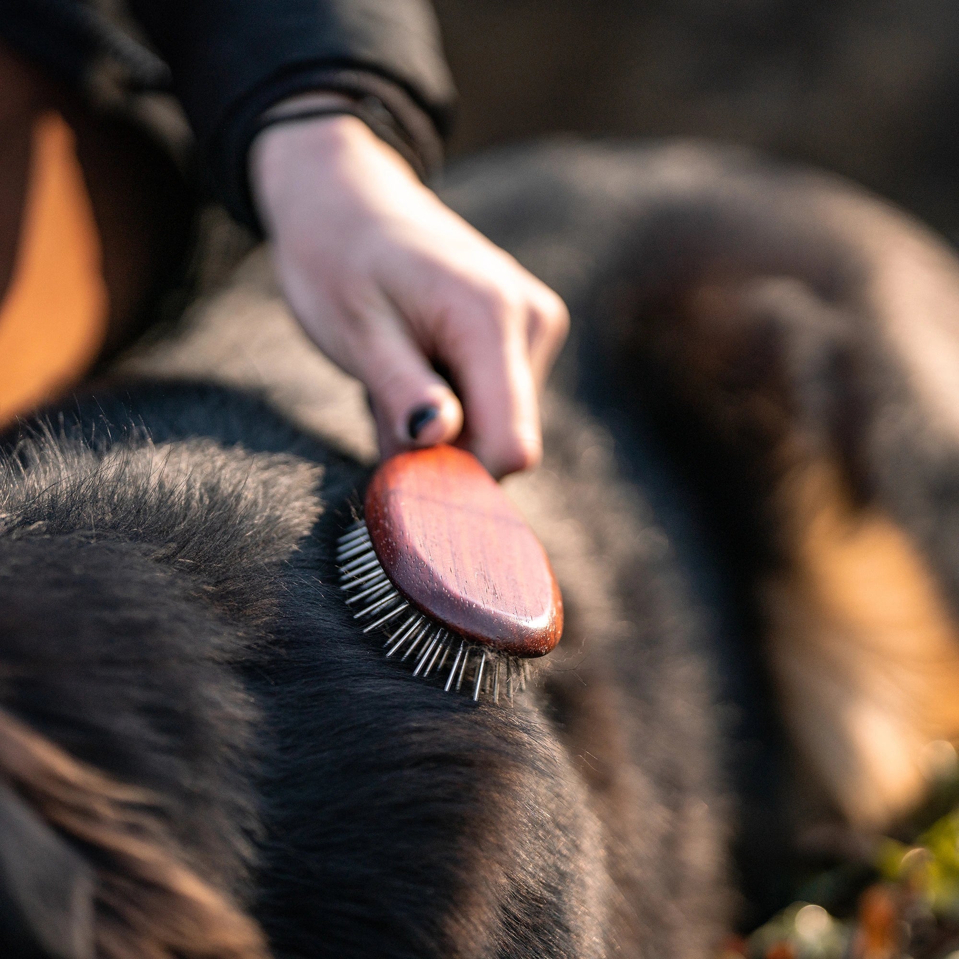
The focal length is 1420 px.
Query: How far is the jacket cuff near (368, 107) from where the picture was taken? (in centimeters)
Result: That's 65.1 centimeters.
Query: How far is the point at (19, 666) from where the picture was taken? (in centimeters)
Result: That's 41.8 centimeters.
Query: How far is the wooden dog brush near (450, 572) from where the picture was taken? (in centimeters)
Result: That's 47.1 centimeters.
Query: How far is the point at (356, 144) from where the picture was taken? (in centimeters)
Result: That's 63.0 centimeters.
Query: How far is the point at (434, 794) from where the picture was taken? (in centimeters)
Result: That's 46.0 centimeters.
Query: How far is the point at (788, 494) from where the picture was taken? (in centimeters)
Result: That's 86.8 centimeters.
